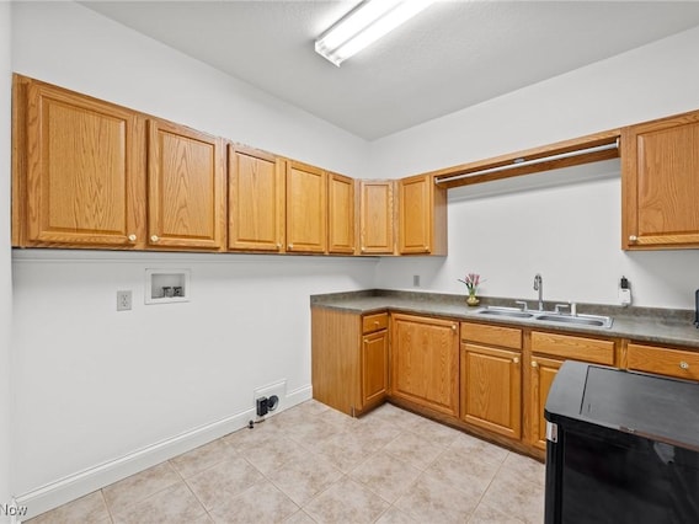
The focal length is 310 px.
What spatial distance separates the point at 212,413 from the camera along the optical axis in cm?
237

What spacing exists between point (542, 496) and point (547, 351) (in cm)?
82

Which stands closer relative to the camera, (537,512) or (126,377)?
(537,512)

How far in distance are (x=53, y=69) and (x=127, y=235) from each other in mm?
989

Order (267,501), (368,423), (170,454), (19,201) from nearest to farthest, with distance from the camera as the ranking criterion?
(19,201) < (267,501) < (170,454) < (368,423)

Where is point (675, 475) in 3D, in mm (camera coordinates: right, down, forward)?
(726, 475, 689)

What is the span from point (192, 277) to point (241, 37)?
1.67m

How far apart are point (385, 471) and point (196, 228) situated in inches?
78.4

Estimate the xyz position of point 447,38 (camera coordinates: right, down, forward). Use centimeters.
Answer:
(65, -148, 206)

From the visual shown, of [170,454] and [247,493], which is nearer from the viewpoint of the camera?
[247,493]

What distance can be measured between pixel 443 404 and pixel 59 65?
3355 mm

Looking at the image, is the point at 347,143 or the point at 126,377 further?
the point at 347,143

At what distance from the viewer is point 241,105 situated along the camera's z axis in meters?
2.58

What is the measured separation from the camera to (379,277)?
12.5 feet

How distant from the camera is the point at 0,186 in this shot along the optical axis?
132 cm

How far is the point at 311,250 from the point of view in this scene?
2751 millimetres

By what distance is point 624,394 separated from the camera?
3.11 feet

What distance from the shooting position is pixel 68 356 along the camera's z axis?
1777 millimetres

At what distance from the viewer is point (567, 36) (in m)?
2.04

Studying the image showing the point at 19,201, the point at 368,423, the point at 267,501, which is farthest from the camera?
the point at 368,423

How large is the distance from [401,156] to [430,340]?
80.1 inches

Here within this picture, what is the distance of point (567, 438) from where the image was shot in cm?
81

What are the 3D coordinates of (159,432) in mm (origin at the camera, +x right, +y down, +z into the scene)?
(-1274, 1142, 2106)
